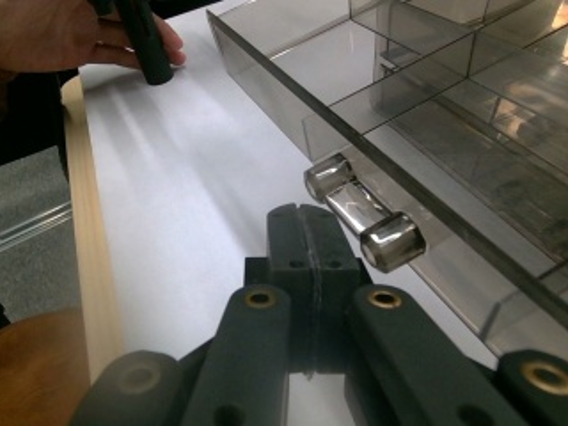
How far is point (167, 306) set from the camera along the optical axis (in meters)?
0.176

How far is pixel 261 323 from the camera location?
0.064 m

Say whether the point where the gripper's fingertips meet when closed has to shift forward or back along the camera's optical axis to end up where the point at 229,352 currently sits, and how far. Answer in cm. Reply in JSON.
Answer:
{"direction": "back", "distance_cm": 5.5}

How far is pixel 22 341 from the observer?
1.111ft

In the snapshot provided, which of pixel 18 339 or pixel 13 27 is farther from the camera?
pixel 18 339

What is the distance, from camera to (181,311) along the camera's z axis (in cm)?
17.3

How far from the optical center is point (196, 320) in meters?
0.170

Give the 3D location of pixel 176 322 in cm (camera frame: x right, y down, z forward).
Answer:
(-4.8, 4.9, 17.0)

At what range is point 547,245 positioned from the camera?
15.6 cm

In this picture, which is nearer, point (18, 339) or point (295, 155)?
point (295, 155)

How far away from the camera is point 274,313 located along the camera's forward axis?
67mm

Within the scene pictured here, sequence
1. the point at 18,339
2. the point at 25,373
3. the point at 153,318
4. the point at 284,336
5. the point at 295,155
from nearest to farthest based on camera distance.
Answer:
1. the point at 284,336
2. the point at 153,318
3. the point at 295,155
4. the point at 25,373
5. the point at 18,339

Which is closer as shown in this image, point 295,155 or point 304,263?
point 304,263

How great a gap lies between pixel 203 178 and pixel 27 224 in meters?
1.299

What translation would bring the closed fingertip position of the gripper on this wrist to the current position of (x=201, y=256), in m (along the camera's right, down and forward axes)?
(-0.045, 0.015, 0.080)

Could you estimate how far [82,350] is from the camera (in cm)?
31.2

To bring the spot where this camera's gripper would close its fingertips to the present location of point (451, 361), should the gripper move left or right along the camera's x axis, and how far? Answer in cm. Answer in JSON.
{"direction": "right", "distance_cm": 2.1}

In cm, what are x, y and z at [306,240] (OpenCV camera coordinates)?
(0.5, 0.6, 9.1)

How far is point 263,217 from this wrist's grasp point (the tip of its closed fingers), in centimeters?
9.2

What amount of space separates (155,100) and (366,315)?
0.284 meters

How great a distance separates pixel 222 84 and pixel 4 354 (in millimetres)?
310

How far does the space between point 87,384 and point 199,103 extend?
0.228 m

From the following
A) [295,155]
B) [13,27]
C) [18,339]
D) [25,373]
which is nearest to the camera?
[295,155]

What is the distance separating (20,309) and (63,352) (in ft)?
2.969

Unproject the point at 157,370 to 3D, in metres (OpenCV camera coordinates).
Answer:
(-0.018, 0.023, 0.055)

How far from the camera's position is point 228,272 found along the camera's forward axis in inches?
7.23

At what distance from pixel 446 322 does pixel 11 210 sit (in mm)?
1546
